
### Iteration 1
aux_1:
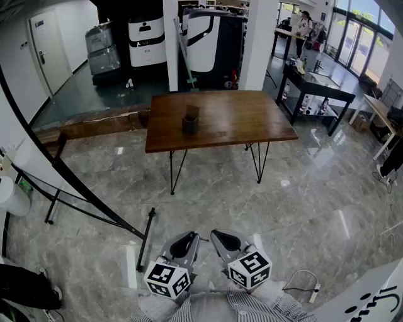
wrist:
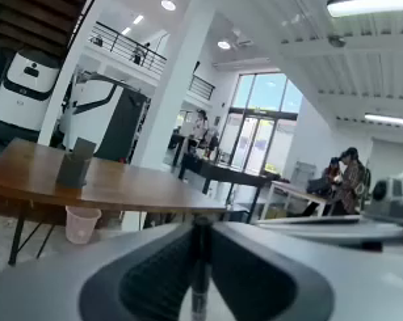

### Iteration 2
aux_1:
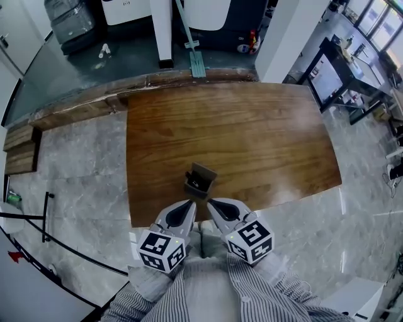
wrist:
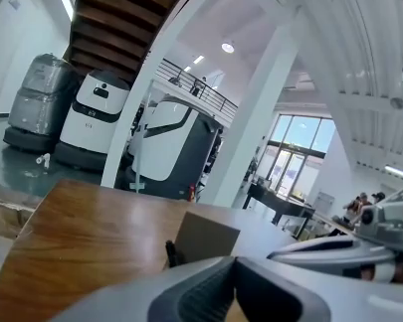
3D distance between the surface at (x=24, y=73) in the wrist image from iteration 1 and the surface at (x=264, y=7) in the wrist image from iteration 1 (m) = 2.9
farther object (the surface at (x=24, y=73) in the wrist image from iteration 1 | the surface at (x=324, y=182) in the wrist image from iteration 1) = surface at (x=324, y=182) in the wrist image from iteration 1
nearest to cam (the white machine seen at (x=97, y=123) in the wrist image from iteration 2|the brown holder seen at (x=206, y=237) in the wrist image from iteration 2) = brown holder
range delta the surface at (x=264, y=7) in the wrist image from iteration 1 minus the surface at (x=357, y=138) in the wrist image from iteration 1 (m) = -2.7
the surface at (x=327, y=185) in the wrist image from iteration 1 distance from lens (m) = 3.1
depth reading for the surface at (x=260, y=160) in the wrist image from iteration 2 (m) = 7.6
